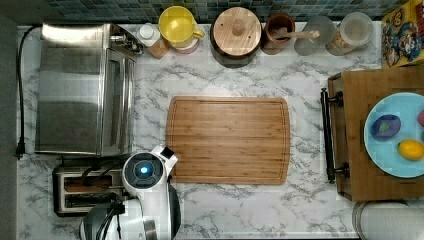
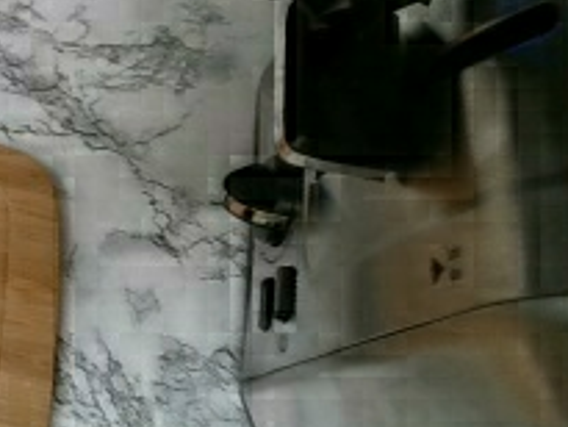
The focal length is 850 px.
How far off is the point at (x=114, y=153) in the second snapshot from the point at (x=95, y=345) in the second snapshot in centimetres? About 6.9 cm, straight-line.
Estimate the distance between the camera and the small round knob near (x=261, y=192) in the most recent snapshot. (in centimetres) The small round knob near (x=261, y=192) in the most recent snapshot sits about 25.6 cm away.
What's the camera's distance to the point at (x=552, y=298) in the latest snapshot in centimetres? Its depth is about 15.5 cm.
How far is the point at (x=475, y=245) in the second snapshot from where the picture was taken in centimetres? Its depth is about 16.7 cm.
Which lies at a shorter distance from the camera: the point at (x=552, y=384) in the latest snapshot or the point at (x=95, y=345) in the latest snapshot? Closer: the point at (x=552, y=384) in the latest snapshot
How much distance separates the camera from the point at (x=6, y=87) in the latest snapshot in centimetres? Maybe 29.9 cm.
